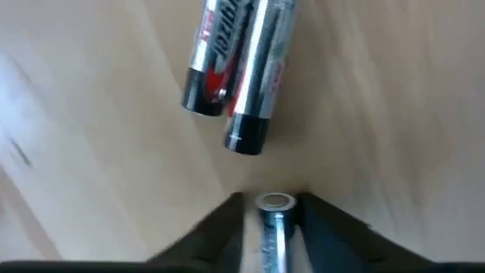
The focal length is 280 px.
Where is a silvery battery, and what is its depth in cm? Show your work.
Pixel: (226, 13)
Endpoints: (193, 49), (239, 59)
Size in pixels = √((239 − 193)² + (59 − 49)²) = 47 px
True size ≈ 1.2 cm
Distance = focal length × true size / size in pixels = 280 × 1.2 / 47 = 7.1 cm
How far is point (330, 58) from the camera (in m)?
0.079
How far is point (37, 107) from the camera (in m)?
0.091
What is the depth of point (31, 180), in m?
0.101
